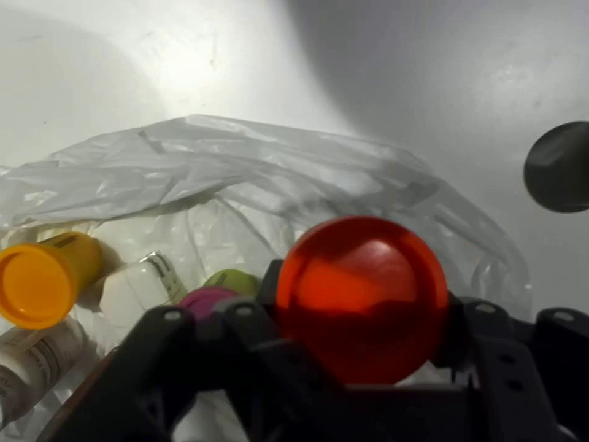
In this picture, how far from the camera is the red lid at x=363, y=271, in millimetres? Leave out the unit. 139
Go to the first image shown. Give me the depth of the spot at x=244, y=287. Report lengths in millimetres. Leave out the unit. 265
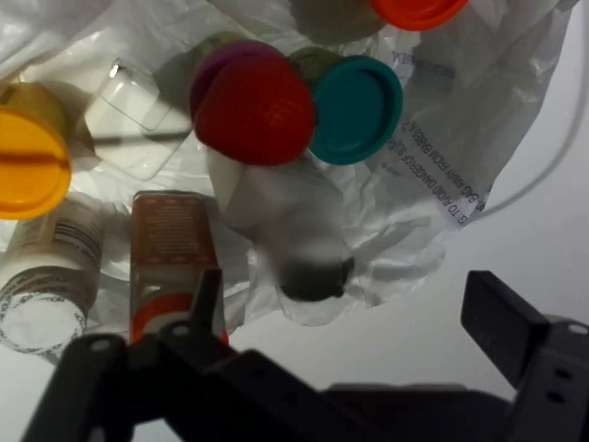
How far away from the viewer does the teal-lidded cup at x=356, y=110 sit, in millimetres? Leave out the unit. 209
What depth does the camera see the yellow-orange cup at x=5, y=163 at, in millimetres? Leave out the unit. 183
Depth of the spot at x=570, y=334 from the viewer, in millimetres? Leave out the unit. 119
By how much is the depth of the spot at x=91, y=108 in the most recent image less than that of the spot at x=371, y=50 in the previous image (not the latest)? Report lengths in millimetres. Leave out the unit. 55
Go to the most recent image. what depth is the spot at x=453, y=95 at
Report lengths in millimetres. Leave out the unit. 254
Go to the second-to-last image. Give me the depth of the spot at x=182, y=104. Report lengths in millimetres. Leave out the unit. 271
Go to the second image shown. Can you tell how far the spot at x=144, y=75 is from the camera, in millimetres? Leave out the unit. 215
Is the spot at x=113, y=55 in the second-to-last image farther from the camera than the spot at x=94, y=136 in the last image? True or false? true
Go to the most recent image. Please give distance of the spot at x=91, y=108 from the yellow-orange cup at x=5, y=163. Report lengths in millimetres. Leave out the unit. 46
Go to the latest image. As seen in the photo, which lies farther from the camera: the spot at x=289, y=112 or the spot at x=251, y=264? spot at x=251, y=264
